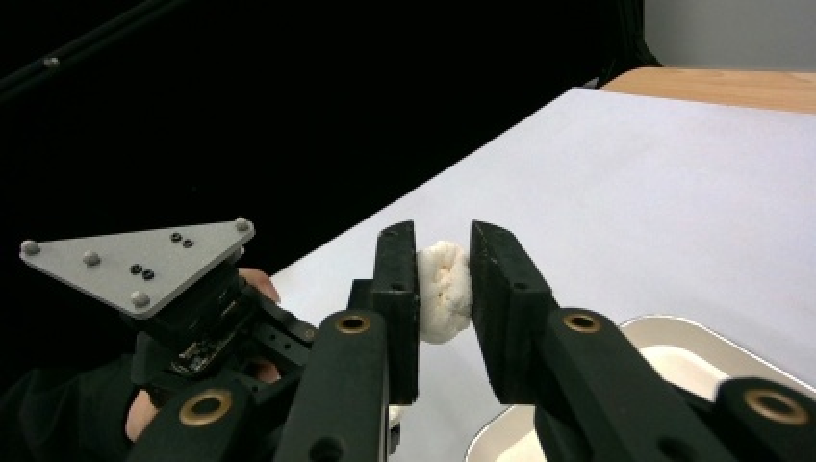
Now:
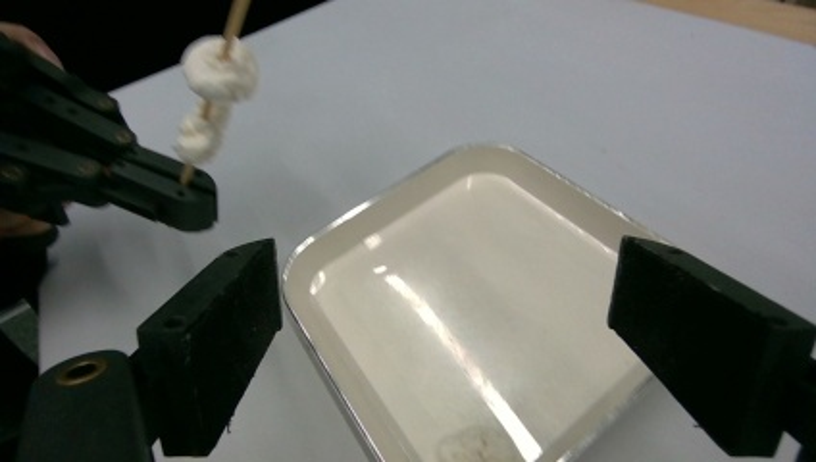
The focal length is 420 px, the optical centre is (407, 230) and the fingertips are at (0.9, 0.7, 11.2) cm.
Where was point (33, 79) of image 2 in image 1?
[262, 319]
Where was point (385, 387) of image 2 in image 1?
out of view
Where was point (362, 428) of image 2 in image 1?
out of view
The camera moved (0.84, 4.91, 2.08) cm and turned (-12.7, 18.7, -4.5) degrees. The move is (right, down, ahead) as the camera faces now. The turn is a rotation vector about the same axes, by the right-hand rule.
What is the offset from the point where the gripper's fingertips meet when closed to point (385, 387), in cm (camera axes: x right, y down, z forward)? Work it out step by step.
In image 1: out of view, so can't triangulate
Depth by eye ≈ 17.7 cm
Right of the camera = (x - centre x) × depth / focal length = (385 - 407) × 17.7 / 420 = -0.9 cm
Down from the camera = (y - centre y) × depth / focal length = (387 - 230) × 17.7 / 420 = 6.6 cm
From the fingertips = (right, down, depth) - fingertips = (-0.9, 6.6, 17.7) - (0.9, 0.7, 11.2) = (-1.8, 5.9, 6.5) cm
Between the fingers? no
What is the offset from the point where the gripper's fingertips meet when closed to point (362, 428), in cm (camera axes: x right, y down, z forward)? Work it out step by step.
In image 1: out of view, so can't triangulate
Depth by eye ≈ 15.0 cm
Right of the camera = (x - centre x) × depth / focal length = (362 - 407) × 15.0 / 420 = -1.6 cm
Down from the camera = (y - centre y) × depth / focal length = (428 - 230) × 15.0 / 420 = 7.1 cm
From the fingertips = (right, down, depth) - fingertips = (-1.6, 7.1, 15.0) - (0.9, 0.7, 11.2) = (-2.5, 6.4, 3.8) cm
Between the fingers? no
